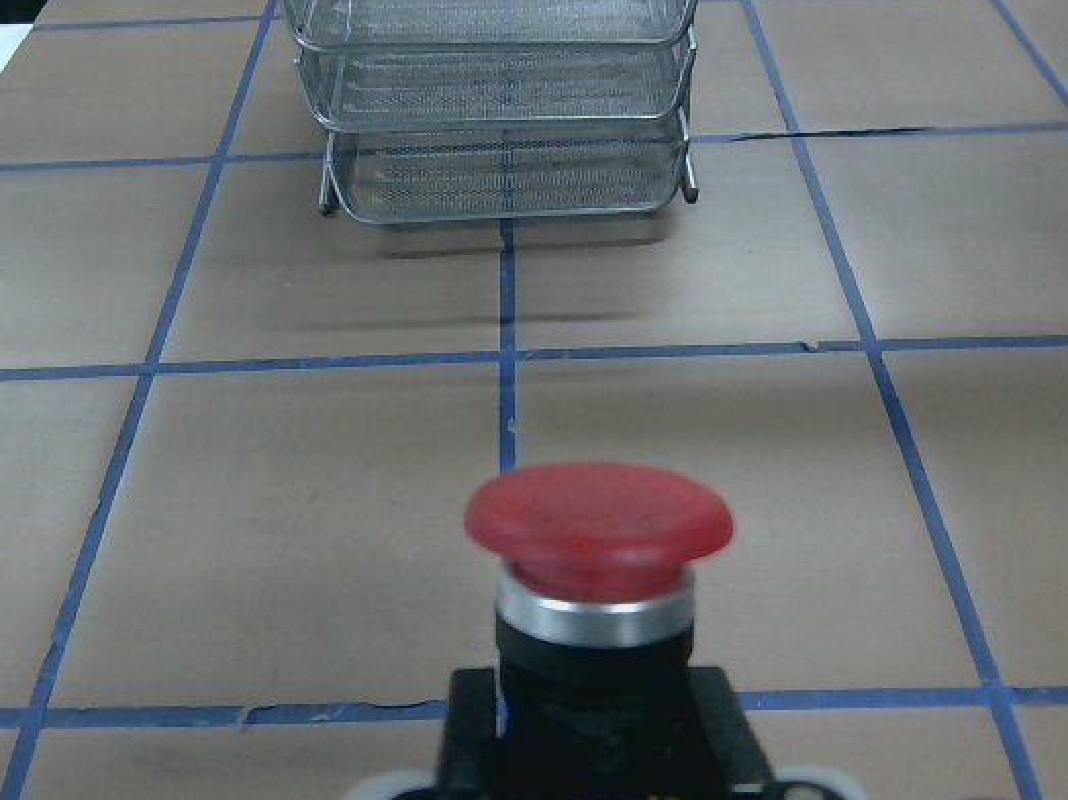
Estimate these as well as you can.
the red cap at pixel x=591, y=531 long side (centimetres): 4
depth of the red cap at pixel x=591, y=531 (centimetres): 12
